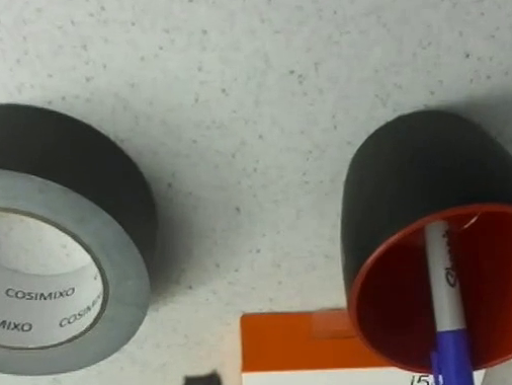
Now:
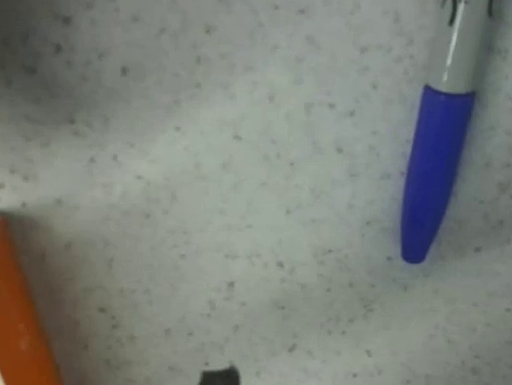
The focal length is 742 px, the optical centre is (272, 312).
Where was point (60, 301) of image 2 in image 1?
hidden
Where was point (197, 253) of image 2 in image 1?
out of view
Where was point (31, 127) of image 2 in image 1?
hidden
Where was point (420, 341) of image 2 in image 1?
out of view
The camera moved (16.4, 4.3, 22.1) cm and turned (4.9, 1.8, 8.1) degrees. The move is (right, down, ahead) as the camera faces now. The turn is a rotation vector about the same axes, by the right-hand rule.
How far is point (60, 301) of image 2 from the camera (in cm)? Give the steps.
Match in image 1: hidden, so can't triangulate
Depth ≈ 20.9 cm
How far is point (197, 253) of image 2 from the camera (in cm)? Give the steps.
Match in image 1: out of view, so can't triangulate
Depth ≈ 20.7 cm
